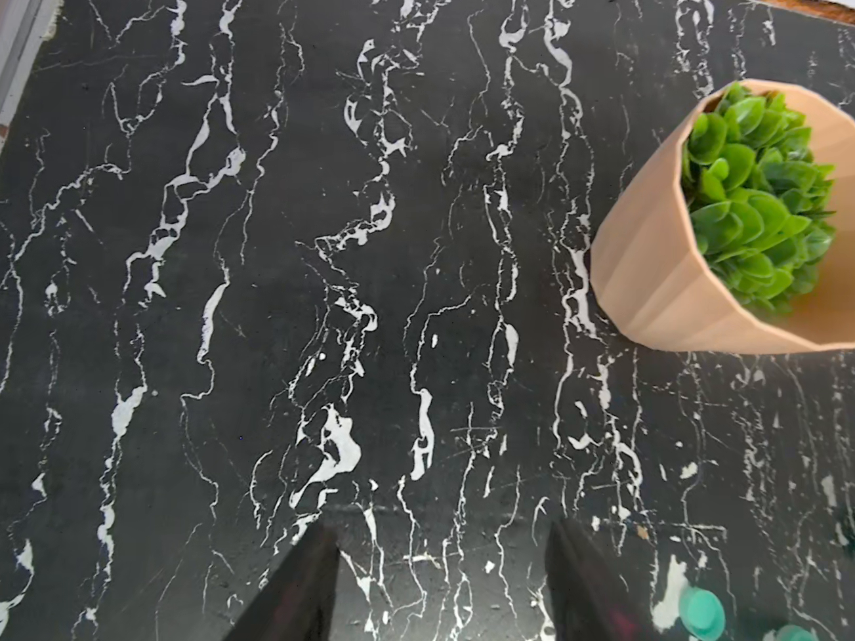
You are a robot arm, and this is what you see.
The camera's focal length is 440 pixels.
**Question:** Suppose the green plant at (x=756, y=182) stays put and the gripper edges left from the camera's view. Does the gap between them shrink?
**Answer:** no

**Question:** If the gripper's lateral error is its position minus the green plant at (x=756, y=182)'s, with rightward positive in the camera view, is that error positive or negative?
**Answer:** negative

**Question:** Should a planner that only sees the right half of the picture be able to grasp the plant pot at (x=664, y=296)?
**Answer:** yes

